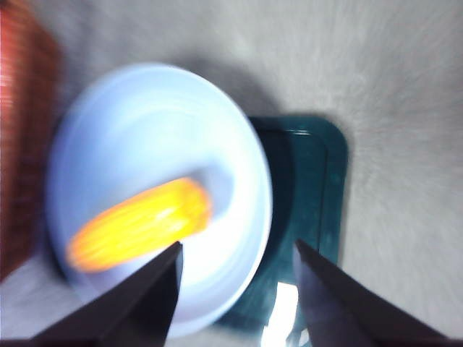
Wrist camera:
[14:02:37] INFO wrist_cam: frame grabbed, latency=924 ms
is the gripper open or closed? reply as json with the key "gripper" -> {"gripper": "open"}
In this image, how far are the gripper's fingertips from the spot at (142,223)? [centimeters] -> 12.7 centimeters.
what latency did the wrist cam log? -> the wrist cam logged a latency of 924 ms.
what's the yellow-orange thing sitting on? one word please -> plate
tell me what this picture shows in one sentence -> a blurry view past two black gripper fingers of a white plate holding a yellow-orange object, with a dark green squarish thing partly under the plate and a reddish-brown object at the left edge, all on a grey surface.
